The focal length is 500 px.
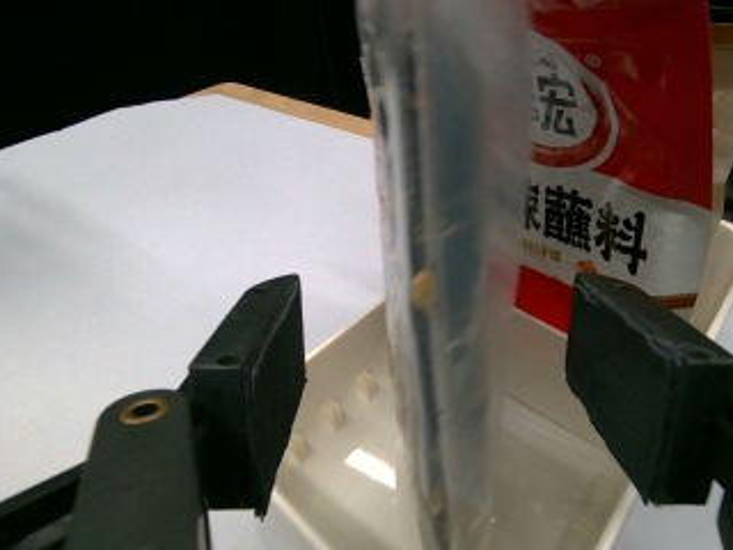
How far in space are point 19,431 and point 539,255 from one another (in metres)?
0.294

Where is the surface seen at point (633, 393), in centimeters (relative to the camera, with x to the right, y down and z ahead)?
(4.2, 1.9, 7.6)

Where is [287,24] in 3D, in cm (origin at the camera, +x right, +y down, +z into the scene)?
(-23.7, -76.2, 152.2)

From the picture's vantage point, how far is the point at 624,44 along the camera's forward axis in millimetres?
155

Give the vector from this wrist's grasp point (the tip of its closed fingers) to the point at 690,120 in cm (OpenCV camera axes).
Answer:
(8.7, -5.5, 3.9)

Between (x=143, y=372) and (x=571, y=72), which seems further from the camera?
(x=143, y=372)

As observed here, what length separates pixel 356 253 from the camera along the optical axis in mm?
385

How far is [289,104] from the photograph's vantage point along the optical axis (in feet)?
2.287

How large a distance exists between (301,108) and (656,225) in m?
0.573

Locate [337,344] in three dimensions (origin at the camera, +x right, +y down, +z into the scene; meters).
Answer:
(-0.014, 0.034, 0.247)

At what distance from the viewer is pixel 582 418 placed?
23.7cm

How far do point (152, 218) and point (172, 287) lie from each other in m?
0.108

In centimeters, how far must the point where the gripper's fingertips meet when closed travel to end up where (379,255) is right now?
27.1

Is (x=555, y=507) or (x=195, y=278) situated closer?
(x=555, y=507)

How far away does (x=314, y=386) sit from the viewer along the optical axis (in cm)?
24.4

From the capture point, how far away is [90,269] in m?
0.395

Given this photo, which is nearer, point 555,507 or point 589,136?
point 589,136

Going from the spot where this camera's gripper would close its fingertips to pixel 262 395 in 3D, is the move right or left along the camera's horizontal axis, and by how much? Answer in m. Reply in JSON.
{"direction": "left", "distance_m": 0.030}

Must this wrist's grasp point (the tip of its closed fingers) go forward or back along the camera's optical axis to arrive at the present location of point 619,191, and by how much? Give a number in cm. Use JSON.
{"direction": "forward", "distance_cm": 7.4}

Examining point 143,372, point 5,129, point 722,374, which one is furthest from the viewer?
point 5,129

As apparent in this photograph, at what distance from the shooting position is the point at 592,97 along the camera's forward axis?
17.6 cm

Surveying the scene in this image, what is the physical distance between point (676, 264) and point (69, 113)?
1.335m

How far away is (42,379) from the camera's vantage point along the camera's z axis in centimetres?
31.0

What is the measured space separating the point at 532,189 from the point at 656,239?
0.063 meters

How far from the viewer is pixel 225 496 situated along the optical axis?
0.072 metres

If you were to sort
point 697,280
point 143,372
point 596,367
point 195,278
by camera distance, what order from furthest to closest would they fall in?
point 195,278, point 143,372, point 697,280, point 596,367

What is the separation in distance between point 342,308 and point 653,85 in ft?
0.759
